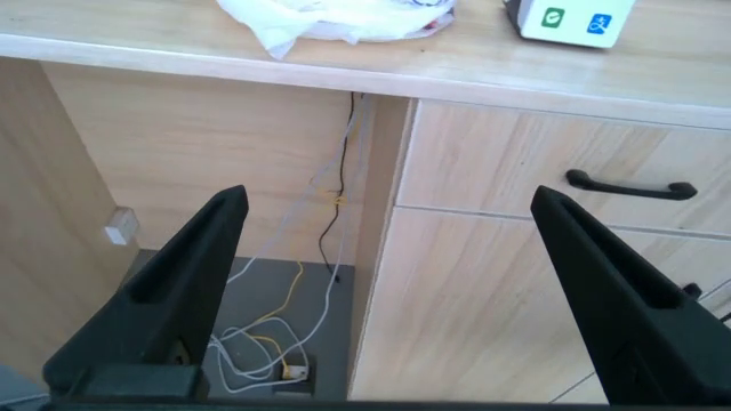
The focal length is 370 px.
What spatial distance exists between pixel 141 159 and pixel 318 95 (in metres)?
0.53

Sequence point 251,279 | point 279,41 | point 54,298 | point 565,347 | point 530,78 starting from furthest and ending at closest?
point 251,279
point 54,298
point 565,347
point 530,78
point 279,41

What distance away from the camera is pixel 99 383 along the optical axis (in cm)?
6.2

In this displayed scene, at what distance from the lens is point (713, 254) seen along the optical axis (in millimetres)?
451

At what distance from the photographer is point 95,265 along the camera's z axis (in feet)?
3.47

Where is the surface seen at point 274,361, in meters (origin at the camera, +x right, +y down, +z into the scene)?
(-0.249, 0.400, 1.047)

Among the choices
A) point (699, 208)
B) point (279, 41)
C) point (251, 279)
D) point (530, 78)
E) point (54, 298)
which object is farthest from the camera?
point (251, 279)

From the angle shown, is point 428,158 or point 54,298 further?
point 54,298

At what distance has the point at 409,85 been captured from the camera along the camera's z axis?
0.970 feet

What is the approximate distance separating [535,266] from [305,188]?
716 millimetres

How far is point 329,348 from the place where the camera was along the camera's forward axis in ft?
3.71

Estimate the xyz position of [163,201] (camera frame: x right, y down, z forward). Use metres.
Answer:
(-0.597, -0.046, 1.119)

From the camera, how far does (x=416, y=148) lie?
339mm

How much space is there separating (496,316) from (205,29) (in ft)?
1.72

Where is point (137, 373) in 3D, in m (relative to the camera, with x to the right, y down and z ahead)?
(-0.038, 0.026, 0.064)

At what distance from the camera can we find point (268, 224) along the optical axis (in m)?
1.18

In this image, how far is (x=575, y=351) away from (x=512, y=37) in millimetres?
548

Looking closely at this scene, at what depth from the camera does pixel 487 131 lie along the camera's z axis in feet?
1.07

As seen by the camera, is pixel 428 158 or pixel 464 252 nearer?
pixel 428 158

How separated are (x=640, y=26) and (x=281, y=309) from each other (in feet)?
3.56

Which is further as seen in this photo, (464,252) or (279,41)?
(464,252)

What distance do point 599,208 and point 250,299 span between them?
1.05 meters

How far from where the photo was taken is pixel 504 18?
1.321 ft
